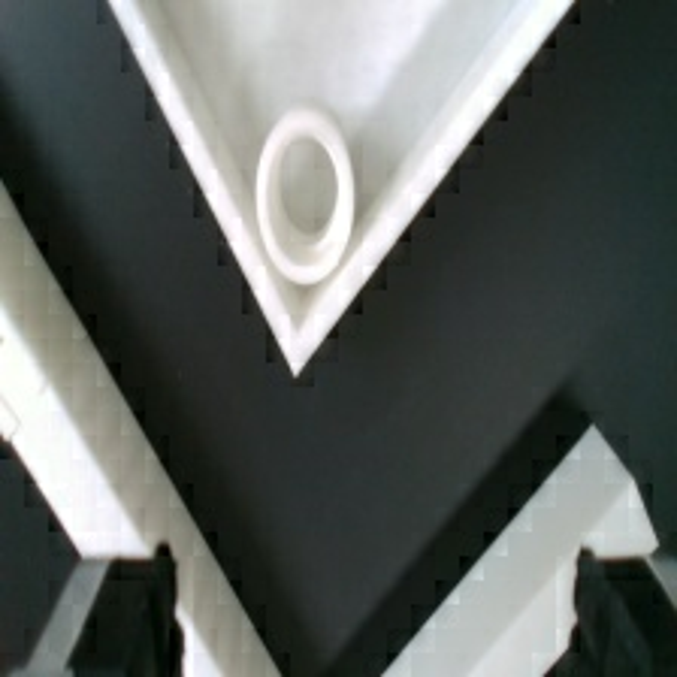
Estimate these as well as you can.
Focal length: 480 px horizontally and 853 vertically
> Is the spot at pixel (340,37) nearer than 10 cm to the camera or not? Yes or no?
no
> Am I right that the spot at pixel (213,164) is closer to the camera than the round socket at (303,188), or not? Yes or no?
yes
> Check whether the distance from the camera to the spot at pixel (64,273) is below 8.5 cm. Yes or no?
no
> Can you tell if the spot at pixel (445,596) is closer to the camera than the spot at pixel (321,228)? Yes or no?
no
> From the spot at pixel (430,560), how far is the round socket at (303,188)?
around 10.8 cm
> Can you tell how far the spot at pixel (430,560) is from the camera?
around 21.2 cm
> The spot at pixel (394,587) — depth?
around 21.4 cm
